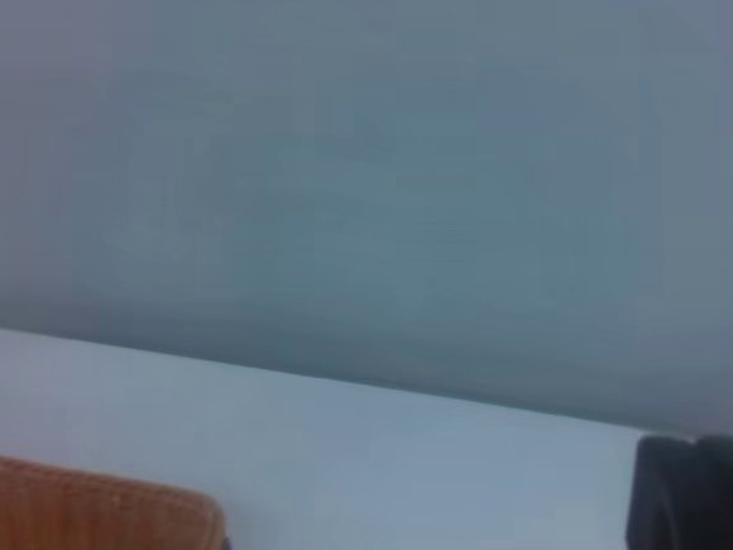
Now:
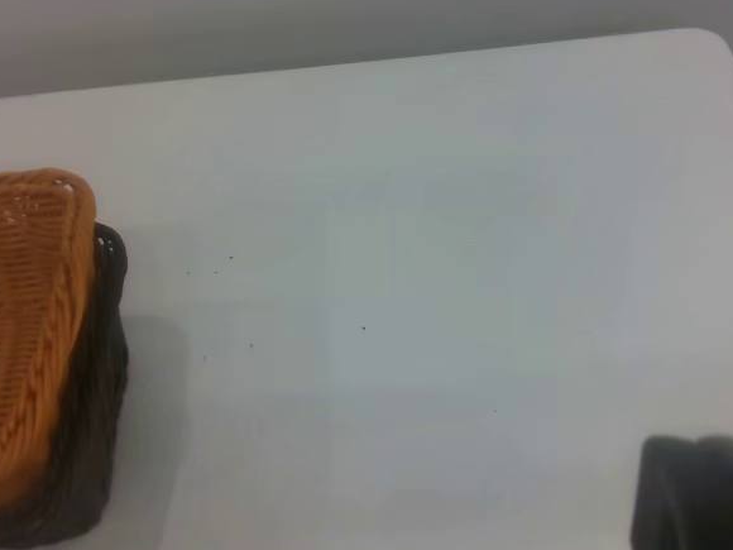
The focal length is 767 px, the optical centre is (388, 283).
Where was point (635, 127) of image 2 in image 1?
[608, 542]
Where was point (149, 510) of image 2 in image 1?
out of view
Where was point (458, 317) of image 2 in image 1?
out of view
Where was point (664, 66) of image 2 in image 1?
hidden
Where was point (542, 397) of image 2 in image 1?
out of view
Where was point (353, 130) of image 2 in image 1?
[389, 480]
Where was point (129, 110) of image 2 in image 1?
[229, 415]
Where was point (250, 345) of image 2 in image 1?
out of view
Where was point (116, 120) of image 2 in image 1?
[218, 422]
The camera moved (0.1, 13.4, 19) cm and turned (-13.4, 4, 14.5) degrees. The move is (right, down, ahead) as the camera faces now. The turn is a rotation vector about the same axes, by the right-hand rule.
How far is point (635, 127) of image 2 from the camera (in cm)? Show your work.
Same point in image 1: (608, 542)
Lens distortion: small
With the camera's turn undone = (608, 542) rotated by (13.4, -4, -14.5) degrees = (576, 300)
Shift in y = 300 - 127 = 173 px
Pixels from centre = 300 - 283 = 17 px
Depth = (focal length × move down - pixels from centre × move ahead) / shift = (767 × 13.4 - 17 × 19) / 173 = (10277.8 - 323) / 173 = 9954.8 / 173 = 57.5 cm
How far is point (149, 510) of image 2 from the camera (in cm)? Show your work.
Same point in image 1: out of view, so can't triangulate
Depth by eye ≈ 40.7 cm
